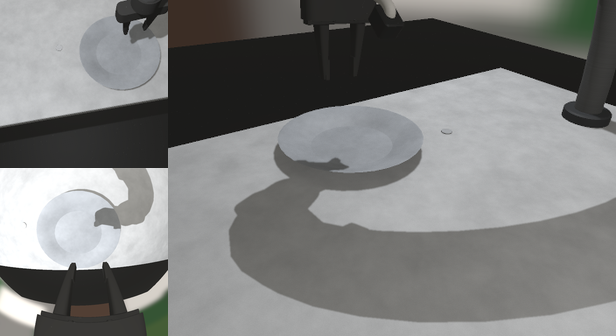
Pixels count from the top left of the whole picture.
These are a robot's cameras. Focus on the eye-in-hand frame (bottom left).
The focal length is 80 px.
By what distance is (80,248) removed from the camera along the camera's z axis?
239mm

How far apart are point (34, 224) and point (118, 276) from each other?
226.5 cm

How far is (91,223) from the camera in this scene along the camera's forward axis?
0.192 meters

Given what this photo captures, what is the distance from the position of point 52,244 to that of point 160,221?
398 mm

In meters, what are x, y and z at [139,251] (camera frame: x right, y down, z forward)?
(0.228, -0.001, 0.260)

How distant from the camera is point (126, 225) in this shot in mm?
198

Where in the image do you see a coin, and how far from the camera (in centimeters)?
(23, 225), 18.2 centimeters

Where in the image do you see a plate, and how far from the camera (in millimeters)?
(78, 229), 202 millimeters

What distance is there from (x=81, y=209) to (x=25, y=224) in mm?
176

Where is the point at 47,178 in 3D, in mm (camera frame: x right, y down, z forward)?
(-92, -181, 115)

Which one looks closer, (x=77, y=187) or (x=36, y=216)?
(x=77, y=187)

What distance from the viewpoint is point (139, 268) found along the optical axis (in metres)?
1.830

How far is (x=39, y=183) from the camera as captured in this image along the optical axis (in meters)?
0.120

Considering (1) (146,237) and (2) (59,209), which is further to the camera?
(1) (146,237)

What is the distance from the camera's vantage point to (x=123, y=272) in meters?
1.873

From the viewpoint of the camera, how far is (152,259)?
0.293 meters

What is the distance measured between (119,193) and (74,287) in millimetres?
2456

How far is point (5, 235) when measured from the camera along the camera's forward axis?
19.1cm

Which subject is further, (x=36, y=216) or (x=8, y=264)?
(x=8, y=264)
